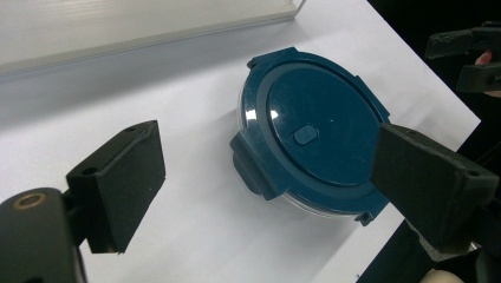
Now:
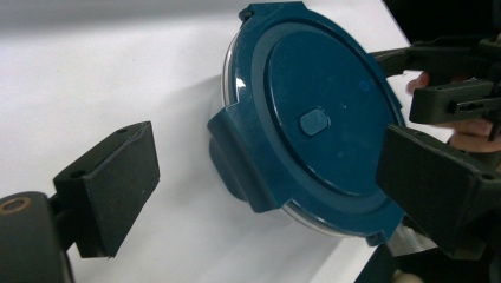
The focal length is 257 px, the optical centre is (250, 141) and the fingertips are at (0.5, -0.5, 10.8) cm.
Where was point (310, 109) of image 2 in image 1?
[302, 125]
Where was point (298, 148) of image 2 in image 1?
[293, 154]
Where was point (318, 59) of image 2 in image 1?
[308, 88]
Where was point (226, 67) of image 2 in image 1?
[239, 104]
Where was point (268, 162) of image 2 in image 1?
[272, 164]
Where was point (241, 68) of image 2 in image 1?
[249, 104]
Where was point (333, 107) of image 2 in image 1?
[322, 122]
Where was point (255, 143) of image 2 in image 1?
[262, 153]
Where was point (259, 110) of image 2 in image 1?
[263, 130]
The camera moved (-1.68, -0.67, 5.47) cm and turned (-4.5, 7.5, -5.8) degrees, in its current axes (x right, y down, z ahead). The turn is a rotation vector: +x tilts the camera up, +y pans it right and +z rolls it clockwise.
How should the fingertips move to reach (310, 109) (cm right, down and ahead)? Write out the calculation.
In image 1: (302, 125)
Lens distortion: small
Without the rotation = (302, 125) rotated by (4.5, -7.5, 5.8) degrees = (270, 109)
Parallax in x = 270 − 310 = -40 px
Pixels from centre = 270 − 250 = 20 px
Depth = (focal length × move right − pixels from centre × move ahead) ÷ parallax = (257 × (-1.68) − 20 × 5.47) ÷ (-40) = (-431.76 − 109.4) ÷ (-40) = -541.16 ÷ (-40) = 13.5 cm
Right of the camera = (x − centre x) × depth ÷ focal length = (310 − 250) × 13.5 ÷ 257 = 3.2 cm
Down from the camera = (y − centre y) × depth ÷ focal length = (109 − 141) × 13.5 ÷ 257 = -1.7 cm
Offset = (right, down, depth) − fingertips = (3.2, -1.7, 13.5) − (0.5, -0.5, 10.8) = (2.7, -1.2, 2.7) cm
Is that point where the fingertips would close? no
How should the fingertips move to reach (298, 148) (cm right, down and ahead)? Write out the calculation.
In image 1: (293, 154)
Lens distortion: small
Without the rotation = (293, 154) rotated by (4.5, -7.5, 5.8) degrees = (258, 136)
Parallax in x = 258 − 298 = -40 px
Pixels from centre = 258 − 250 = 8 px
Depth = (focal length × move right − pixels from centre × move ahead) ÷ parallax = (257 × (-1.68) − 8 × 5.47) ÷ (-40) = (-431.76 − 43.76) ÷ (-40) = -475.52 ÷ (-40) = 11.9 cm
Right of the camera = (x − centre x) × depth ÷ focal length = (298 − 250) × 11.9 ÷ 257 = 2.2 cm
Down from the camera = (y − centre y) × depth ÷ focal length = (148 − 141) × 11.9 ÷ 257 = 0.3 cm
Offset = (right, down, depth) − fingertips = (2.2, 0.3, 11.9) − (0.5, -0.5, 10.8) = (1.7, 0.8, 1.1) cm
Is that point where the fingertips would close? maybe
